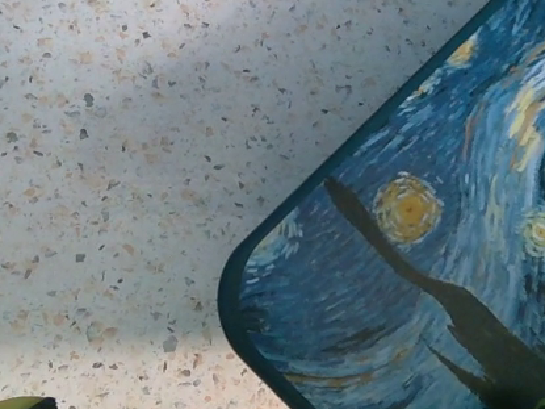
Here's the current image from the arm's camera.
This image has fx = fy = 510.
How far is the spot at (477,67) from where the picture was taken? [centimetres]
~10.4 cm.
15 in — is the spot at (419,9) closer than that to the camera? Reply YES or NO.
YES.
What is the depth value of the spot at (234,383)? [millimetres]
~156 mm.
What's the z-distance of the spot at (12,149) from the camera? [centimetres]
~16.5 cm.
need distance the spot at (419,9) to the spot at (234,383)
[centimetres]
~14.8 cm.
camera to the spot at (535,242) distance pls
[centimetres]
~9.9 cm.
